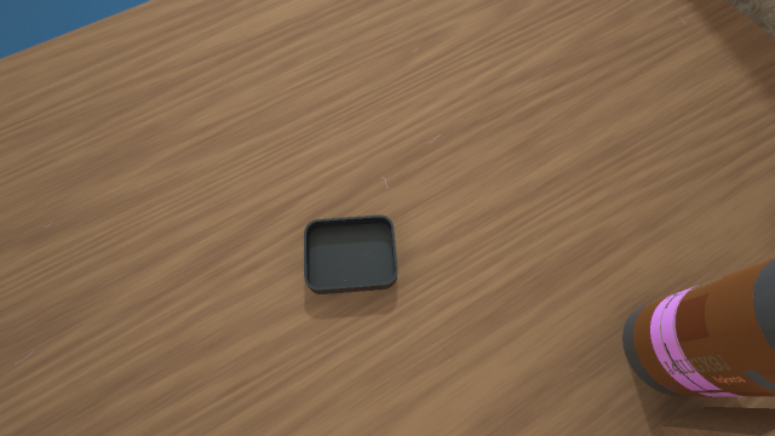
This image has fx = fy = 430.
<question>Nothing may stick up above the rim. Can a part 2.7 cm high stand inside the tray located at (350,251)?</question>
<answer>Nope</answer>
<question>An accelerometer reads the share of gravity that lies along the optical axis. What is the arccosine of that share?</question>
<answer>Approx. 23 degrees</answer>
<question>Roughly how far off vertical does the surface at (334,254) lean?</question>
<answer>Approx. 90 degrees</answer>
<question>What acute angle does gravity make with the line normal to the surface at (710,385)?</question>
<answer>Approx. 90 degrees</answer>
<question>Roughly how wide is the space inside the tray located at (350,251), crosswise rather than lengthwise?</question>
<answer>Approx. 5.3 cm</answer>
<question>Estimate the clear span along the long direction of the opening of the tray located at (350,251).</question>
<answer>Approx. 6.6 cm</answer>
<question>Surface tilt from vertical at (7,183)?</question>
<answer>Approx. 90 degrees</answer>
